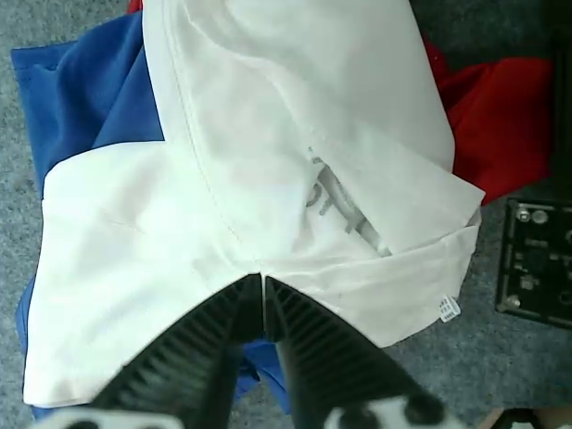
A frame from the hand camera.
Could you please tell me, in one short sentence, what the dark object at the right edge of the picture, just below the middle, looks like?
It looks like a black panel or piece of equipment with round metallic fittings on it.
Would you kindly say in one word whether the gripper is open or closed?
Closed
camera to the blue shirt at (92, 94) distance pls
205 millimetres
Find how much deeper the spot at pixel (416, 184) is than the spot at pixel (189, 397) in this image.
96 millimetres
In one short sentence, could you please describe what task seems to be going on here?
The robot seems to be handling a pile of clothes, perhaps to sort or fold them.
